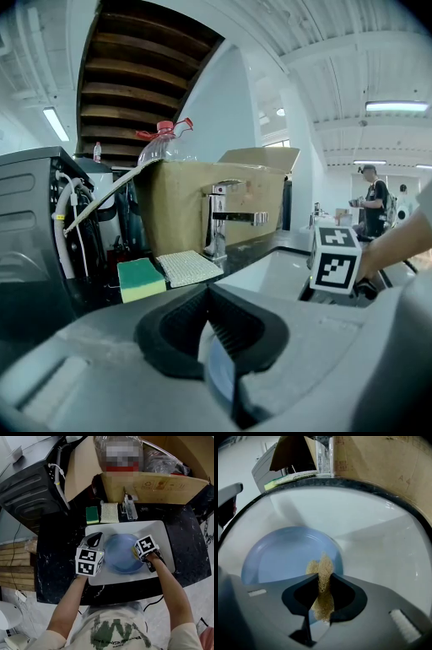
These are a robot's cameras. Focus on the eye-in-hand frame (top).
In camera coordinates, the green-and-yellow sponge @ (x=140, y=278) has a depth of 15.1 cm.
Looking through the camera, the surface at (x=181, y=141) is about 41.7 cm away.
The extra depth of the chrome faucet @ (x=225, y=218) over the surface at (x=154, y=271) is 6.7 cm.
Judging by eye, the surface at (x=273, y=161) is 64.7 cm from the camera.
The surface at (x=135, y=136) and the green-and-yellow sponge @ (x=140, y=278) are 197.1 cm apart.
The surface at (x=135, y=136) has a depth from the camera of 137.4 cm.
The estimated distance from the surface at (x=262, y=168) to the chrome faucet @ (x=225, y=218) is 27.9 cm.
